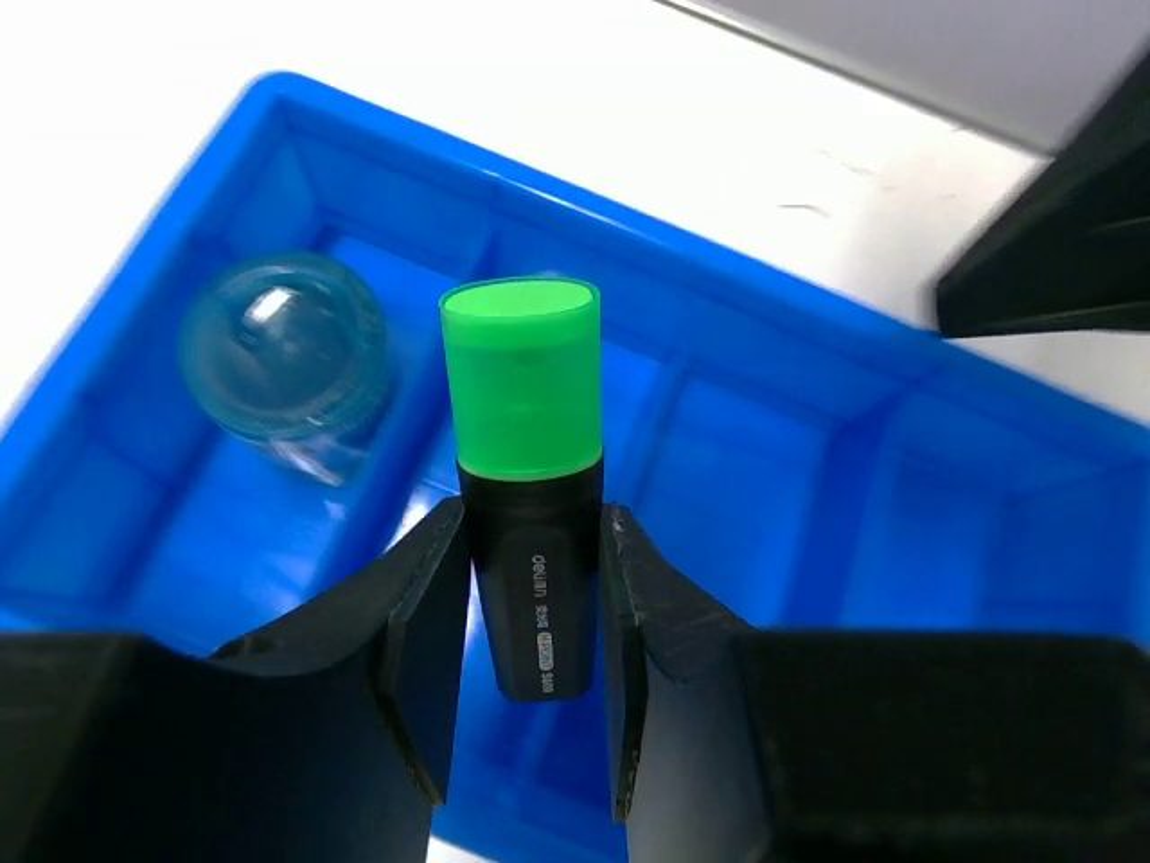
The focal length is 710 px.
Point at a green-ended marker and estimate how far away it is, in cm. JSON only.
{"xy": [521, 337], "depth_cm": 11.2}
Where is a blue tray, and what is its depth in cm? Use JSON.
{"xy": [836, 468], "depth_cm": 29.2}
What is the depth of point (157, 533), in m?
0.27
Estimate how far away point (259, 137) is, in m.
0.24
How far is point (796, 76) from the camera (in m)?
0.38
